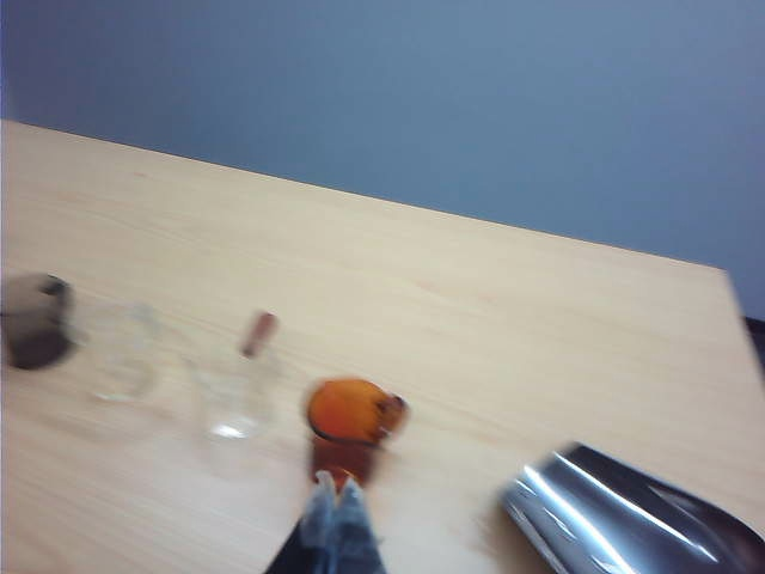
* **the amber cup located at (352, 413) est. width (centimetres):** 5.3
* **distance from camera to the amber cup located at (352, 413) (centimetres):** 38.6
